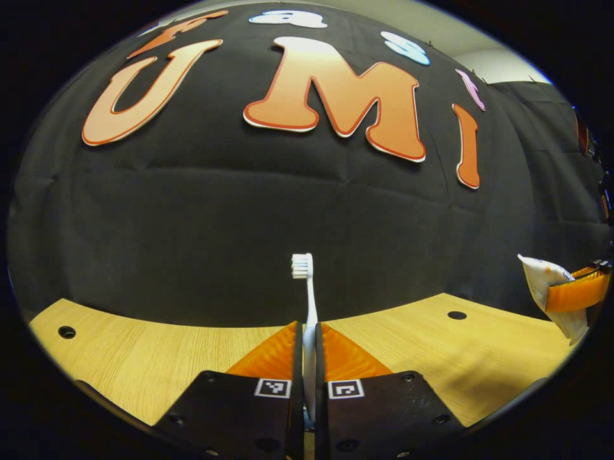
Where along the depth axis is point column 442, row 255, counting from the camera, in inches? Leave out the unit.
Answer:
19.3
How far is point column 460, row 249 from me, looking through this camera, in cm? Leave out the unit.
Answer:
52.3
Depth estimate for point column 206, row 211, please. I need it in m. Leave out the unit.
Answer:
0.277
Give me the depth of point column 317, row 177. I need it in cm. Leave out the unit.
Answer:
32.2
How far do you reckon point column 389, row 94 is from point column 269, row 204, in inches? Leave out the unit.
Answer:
14.7
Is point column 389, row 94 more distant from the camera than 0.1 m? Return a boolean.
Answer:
true
